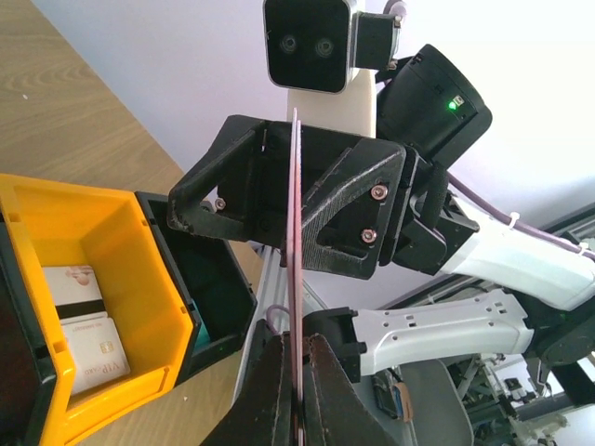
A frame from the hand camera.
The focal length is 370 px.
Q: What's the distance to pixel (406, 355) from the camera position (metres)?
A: 0.411 metres
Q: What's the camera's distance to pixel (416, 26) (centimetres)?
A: 51.2 centimetres
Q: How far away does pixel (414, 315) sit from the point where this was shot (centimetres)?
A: 42.8 centimetres
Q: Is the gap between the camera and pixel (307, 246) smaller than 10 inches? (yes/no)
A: Yes
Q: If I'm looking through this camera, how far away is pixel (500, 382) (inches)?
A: 133.1 inches
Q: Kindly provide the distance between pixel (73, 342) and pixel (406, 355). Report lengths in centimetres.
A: 33.1 centimetres
